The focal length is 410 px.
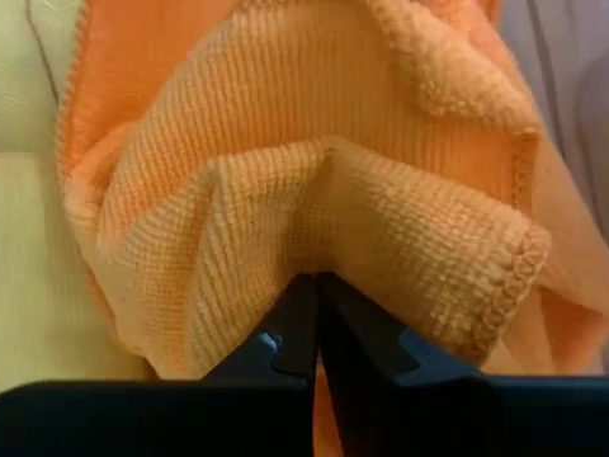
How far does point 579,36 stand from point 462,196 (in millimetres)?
124

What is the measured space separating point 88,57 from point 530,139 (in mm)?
108

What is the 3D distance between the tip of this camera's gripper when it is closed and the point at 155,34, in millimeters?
85

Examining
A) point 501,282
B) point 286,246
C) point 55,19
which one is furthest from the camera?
point 55,19

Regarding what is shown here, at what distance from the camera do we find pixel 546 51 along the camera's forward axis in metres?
0.16

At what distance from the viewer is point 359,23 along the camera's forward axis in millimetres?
83

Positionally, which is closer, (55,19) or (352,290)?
(352,290)

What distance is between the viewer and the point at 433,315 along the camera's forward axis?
3.21 inches

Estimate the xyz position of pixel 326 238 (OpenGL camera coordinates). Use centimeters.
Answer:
(0.5, -0.2, -9.7)

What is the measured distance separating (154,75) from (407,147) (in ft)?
0.24

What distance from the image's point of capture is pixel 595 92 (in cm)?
15.9

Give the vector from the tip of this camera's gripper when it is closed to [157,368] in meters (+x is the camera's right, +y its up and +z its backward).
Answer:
(-0.046, -0.021, -0.003)

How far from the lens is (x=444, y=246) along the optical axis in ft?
0.26

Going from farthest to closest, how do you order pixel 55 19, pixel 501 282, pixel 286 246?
pixel 55 19 → pixel 286 246 → pixel 501 282

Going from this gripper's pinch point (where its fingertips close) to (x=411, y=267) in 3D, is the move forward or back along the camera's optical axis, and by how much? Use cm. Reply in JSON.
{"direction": "back", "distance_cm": 2.6}

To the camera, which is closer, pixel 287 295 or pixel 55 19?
pixel 287 295

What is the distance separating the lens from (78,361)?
13.3 centimetres

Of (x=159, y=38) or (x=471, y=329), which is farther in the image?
(x=159, y=38)

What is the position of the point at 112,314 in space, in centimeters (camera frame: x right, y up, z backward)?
(-6.1, -2.7, -12.9)

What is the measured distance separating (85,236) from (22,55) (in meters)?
0.09

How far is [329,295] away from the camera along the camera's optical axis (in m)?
0.09

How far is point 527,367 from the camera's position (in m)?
0.11

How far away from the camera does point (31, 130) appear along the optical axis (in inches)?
5.74

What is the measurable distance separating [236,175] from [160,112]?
2.7 centimetres

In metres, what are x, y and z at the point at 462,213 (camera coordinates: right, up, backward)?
(0.030, 0.003, -0.081)

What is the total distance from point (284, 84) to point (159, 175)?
3.7 centimetres

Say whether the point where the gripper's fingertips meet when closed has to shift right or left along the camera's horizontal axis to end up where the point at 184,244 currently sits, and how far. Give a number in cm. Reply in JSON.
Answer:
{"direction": "left", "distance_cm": 3.3}
